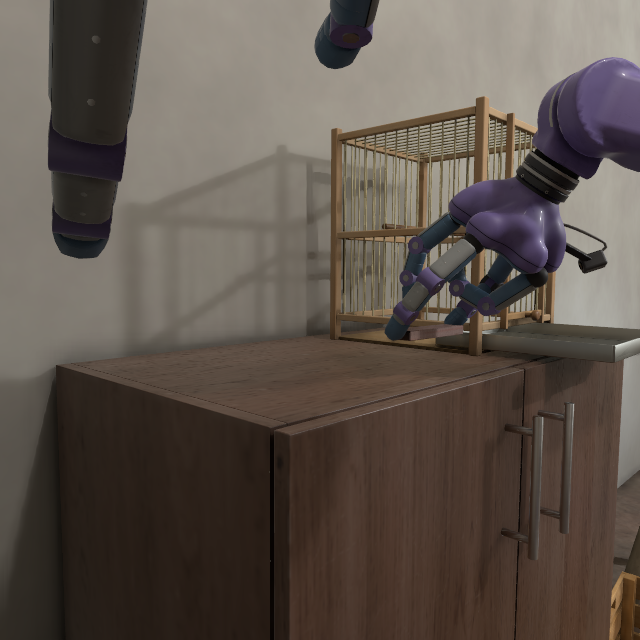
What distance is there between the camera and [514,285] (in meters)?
0.62

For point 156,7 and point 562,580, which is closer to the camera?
point 156,7

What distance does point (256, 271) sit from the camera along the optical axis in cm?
93.4

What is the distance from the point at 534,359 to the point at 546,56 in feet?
4.13

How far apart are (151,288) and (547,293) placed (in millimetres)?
649

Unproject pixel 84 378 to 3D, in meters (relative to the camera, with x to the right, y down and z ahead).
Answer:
(-0.268, 0.067, 0.656)

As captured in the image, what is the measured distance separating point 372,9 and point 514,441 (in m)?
0.58

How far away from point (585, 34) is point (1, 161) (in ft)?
6.15

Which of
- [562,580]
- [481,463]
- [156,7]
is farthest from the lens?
[562,580]

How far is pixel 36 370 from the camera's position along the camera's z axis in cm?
69.6

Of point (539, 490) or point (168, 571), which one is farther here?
point (539, 490)

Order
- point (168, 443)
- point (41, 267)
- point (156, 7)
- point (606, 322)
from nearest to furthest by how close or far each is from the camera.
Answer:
point (168, 443) < point (41, 267) < point (156, 7) < point (606, 322)

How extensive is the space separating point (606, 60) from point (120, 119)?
52.0 cm

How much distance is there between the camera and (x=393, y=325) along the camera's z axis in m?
0.61

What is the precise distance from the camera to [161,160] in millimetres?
798

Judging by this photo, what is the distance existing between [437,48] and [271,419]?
1092mm

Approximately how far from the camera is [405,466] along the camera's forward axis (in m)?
0.54

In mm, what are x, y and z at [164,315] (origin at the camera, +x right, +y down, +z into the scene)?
(-221, -6, 817)

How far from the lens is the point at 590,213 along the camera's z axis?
2.00m

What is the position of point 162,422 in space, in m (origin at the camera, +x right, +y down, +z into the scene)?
(-0.149, 0.097, 0.544)

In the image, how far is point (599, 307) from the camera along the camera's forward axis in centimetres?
212.9

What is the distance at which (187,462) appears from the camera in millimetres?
518

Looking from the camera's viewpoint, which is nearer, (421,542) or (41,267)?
(421,542)
